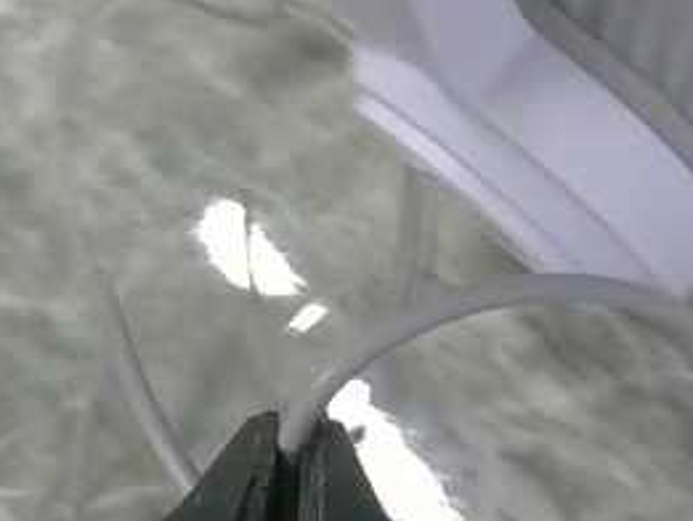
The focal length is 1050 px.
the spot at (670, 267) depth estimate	20 cm
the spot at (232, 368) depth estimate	34 cm
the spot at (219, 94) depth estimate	36 cm
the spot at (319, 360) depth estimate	33 cm
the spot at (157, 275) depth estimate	36 cm
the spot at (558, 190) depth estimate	19 cm
